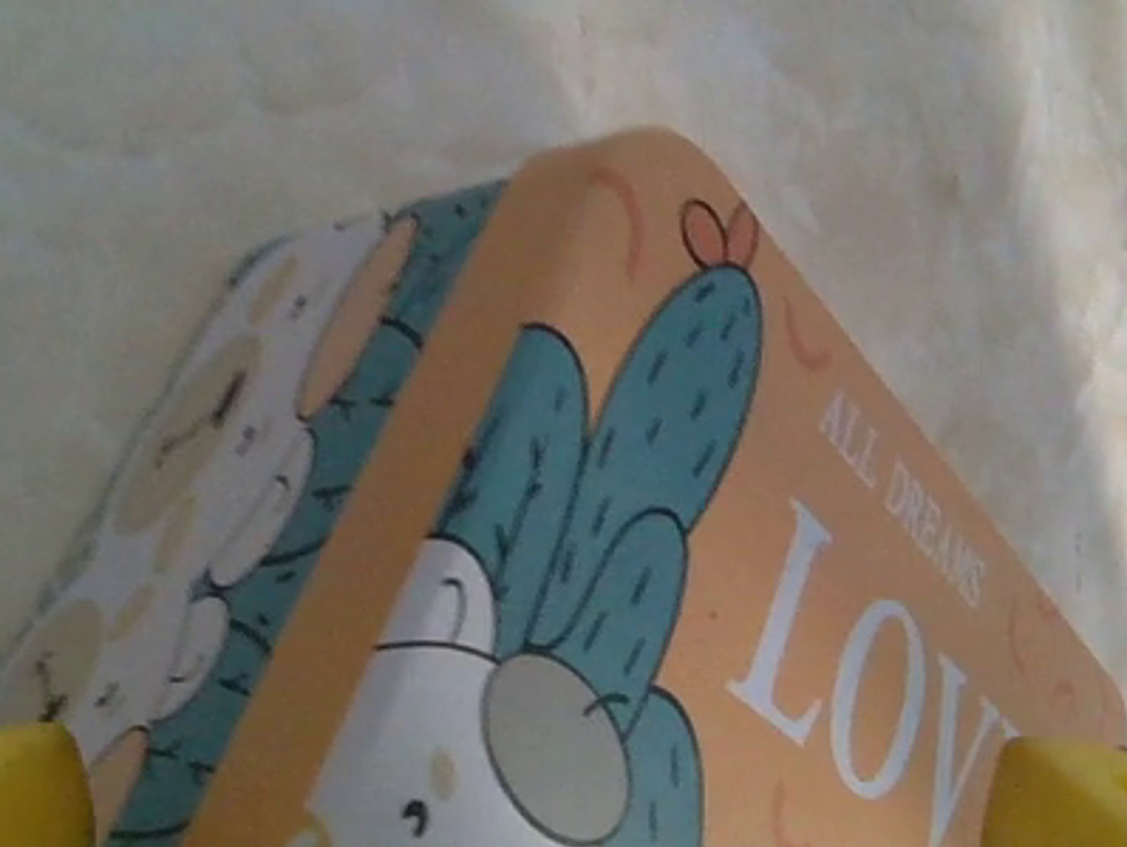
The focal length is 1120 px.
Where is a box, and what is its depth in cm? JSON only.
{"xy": [536, 658], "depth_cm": 10.0}
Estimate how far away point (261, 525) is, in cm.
11.2
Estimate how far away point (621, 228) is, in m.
0.11
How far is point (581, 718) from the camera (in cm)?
10.4
